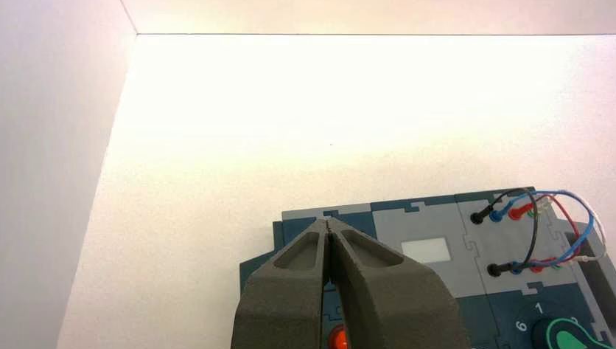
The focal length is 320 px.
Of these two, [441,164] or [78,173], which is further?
[441,164]

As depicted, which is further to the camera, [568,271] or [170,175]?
[170,175]

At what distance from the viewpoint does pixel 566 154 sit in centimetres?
49.6

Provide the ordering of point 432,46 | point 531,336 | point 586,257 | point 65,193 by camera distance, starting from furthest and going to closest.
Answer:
point 432,46
point 65,193
point 586,257
point 531,336

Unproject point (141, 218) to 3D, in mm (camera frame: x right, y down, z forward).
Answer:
(-229, 60, 435)

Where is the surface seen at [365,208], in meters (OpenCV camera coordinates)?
(0.064, 0.038, 0.357)

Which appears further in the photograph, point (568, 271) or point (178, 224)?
point (178, 224)

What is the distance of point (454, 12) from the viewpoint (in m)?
0.57

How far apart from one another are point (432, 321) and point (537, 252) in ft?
1.15

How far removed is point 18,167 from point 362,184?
0.40 m

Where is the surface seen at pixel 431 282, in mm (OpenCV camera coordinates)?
(32, 28, 83)

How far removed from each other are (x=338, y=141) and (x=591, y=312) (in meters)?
0.35

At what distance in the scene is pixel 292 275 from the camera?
0.281 feet

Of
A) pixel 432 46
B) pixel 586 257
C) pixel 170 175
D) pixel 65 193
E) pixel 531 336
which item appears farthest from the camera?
pixel 432 46

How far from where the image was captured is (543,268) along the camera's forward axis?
0.33 metres

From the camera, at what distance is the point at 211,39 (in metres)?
0.59

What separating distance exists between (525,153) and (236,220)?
0.45 meters

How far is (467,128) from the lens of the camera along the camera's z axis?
0.51m

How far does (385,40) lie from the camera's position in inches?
23.43

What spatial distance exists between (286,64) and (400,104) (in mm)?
209

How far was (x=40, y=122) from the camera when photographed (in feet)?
1.14

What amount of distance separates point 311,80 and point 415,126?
0.19 m

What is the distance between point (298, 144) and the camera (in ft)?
1.61
